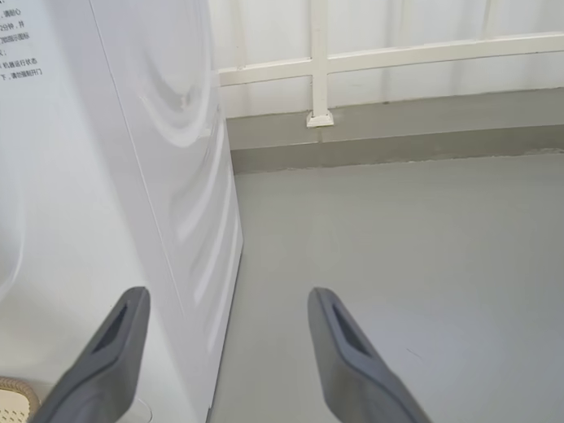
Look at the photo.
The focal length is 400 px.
If I'm looking through this camera, how far away is the white boxy washing machine at x=86, y=146?
Roughly 25.0 cm.
From where the camera stands, is the spot at x=406, y=270 or the spot at x=421, y=121 closer?
The spot at x=406, y=270.
Distance between the spot at x=406, y=270 and the white boxy washing machine at x=86, y=146 please
Roughly 59.3 cm.
